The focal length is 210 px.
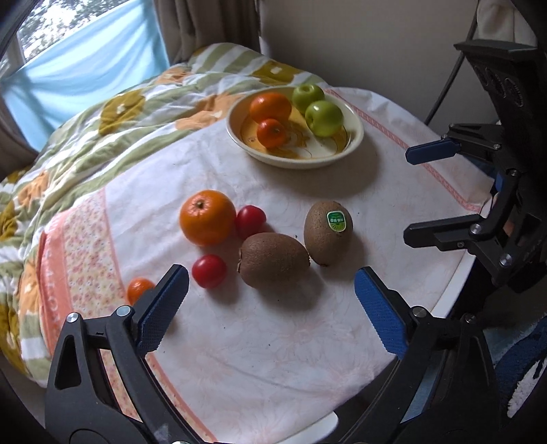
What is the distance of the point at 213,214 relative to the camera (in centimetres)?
18.6

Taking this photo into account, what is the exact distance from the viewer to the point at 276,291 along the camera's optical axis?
0.189 meters

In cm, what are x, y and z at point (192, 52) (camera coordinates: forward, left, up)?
(88.2, 45.4, 89.2)

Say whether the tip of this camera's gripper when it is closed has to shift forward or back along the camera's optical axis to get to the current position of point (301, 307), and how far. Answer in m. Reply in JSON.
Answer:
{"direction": "forward", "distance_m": 0.049}

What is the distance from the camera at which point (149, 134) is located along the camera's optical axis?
1.960 ft

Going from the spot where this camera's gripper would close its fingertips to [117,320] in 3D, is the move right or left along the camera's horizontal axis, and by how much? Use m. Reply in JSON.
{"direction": "left", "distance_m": 0.061}

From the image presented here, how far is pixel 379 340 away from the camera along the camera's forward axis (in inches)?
6.10

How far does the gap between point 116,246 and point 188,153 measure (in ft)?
0.553

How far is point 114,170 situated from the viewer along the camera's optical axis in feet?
1.718

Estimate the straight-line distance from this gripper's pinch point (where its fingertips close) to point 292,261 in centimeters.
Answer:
4.6

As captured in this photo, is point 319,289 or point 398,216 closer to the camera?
point 319,289

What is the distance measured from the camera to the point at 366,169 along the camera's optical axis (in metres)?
0.270

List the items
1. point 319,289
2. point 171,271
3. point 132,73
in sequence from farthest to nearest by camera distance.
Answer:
point 132,73 > point 319,289 > point 171,271

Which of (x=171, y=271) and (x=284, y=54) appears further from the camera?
(x=284, y=54)

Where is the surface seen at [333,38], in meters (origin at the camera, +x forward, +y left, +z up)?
(0.716, -0.285, 0.808)

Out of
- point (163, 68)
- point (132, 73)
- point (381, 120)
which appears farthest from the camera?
point (163, 68)

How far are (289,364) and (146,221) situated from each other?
0.741 ft

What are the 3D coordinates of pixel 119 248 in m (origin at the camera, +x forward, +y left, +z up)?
(0.208, 0.191, -0.049)

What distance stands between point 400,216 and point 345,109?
0.621 ft

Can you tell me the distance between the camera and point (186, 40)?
0.784m

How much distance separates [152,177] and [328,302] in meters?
0.276

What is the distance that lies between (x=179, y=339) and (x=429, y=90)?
954 mm

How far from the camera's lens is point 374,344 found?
0.153 m

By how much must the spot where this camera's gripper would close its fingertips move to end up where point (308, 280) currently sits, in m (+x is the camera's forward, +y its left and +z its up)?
(0.063, -0.035, -0.034)

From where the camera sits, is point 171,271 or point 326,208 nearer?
point 171,271

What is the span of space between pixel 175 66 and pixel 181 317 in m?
1.258

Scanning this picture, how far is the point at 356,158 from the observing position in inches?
11.04
